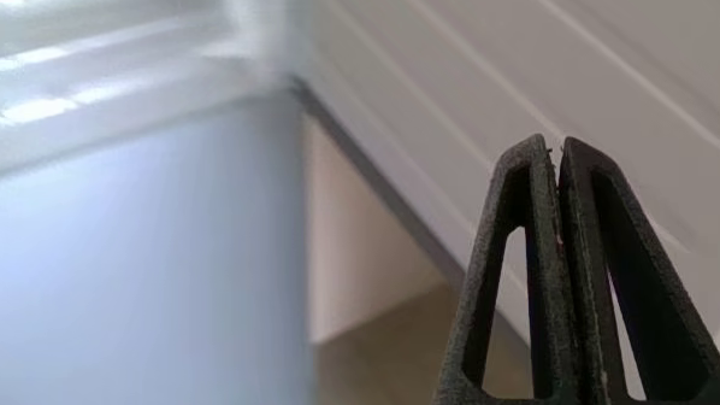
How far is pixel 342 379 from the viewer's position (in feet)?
4.277

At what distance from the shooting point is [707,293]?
11.06 inches

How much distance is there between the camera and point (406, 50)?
1.325ft

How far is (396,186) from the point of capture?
484mm

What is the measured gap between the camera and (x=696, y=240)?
272mm

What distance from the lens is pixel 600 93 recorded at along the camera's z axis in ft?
0.936

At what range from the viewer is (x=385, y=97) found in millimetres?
449

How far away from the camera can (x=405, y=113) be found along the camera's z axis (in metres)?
0.435

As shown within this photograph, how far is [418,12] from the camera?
1.245 ft
